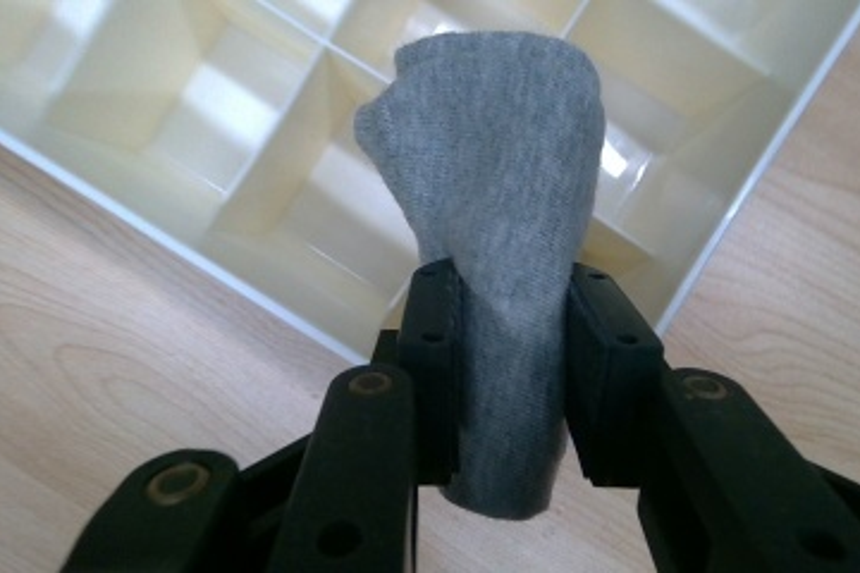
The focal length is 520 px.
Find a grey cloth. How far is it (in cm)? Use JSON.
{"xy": [481, 127], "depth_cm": 8.8}
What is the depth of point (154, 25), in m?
0.168
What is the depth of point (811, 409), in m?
0.207
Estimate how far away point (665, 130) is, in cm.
20.1
